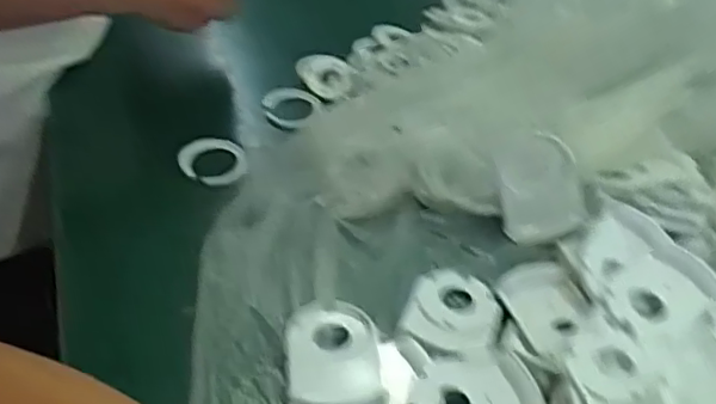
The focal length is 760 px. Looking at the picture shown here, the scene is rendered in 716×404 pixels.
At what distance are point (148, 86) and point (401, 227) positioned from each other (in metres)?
0.319

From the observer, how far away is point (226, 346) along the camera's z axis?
1.511ft

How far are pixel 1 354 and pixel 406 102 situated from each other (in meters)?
0.340

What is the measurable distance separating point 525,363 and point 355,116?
0.837 ft

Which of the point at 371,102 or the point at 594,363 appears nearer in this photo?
the point at 594,363

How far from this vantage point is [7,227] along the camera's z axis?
0.665 metres

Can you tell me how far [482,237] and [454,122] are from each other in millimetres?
90

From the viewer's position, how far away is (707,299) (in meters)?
0.514

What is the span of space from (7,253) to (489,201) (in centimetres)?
43.3

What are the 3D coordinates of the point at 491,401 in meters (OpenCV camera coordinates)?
(0.079, 0.118, 0.452)

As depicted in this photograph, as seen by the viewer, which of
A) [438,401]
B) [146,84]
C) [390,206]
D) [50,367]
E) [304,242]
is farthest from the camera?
[146,84]

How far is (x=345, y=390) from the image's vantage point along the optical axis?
441 millimetres

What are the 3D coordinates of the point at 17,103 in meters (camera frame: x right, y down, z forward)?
(-0.273, -0.079, 0.608)

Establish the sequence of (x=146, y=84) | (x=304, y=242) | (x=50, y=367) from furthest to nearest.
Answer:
(x=146, y=84) → (x=304, y=242) → (x=50, y=367)

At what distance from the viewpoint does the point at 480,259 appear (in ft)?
1.802

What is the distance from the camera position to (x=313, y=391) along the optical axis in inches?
17.48

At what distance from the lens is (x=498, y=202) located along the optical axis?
578mm

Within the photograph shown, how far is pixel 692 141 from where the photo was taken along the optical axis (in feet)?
2.043

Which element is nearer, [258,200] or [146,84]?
[258,200]

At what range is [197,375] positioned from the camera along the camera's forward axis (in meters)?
0.455

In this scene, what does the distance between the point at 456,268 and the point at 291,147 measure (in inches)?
6.72

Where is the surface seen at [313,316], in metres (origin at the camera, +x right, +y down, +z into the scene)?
(-0.029, 0.074, 0.490)
